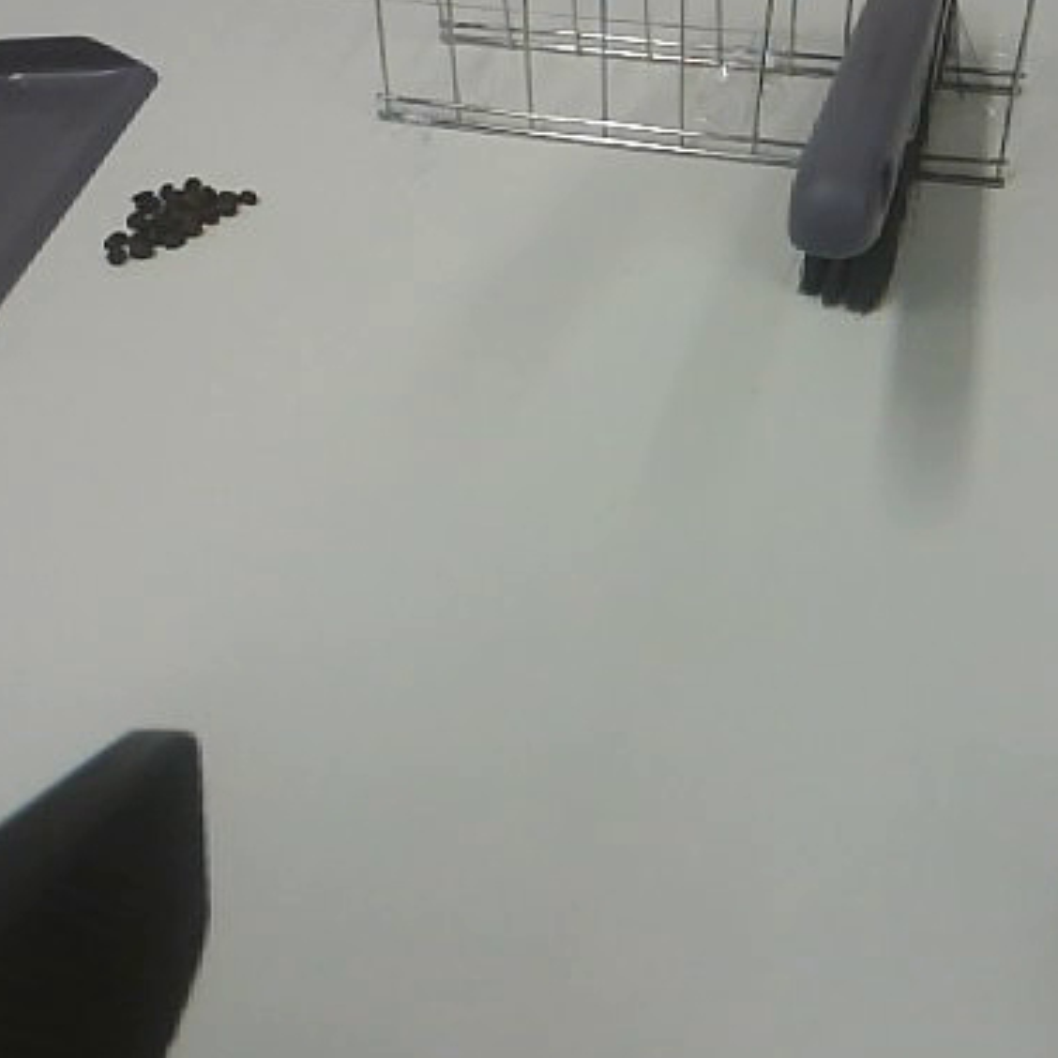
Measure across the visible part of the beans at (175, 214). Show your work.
Actual size ≈ 6.0 cm
Edges: (105, 240), (238, 192)
Size in the image = √((238 − 105)² + (240 − 192)²) = 141 px
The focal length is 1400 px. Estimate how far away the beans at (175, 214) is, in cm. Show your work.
Depth = focal length × actual size ÷ size in the image = 1400 × 6.0 ÷ 141 = 59.6 cm
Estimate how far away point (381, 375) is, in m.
0.544
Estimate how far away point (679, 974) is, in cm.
37.5
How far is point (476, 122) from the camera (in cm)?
67.1
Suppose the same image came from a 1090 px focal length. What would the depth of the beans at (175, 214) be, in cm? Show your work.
Depth = focal length × actual size ÷ size in the image = 1090 × 6.0 ÷ 141 = 46.4 cm
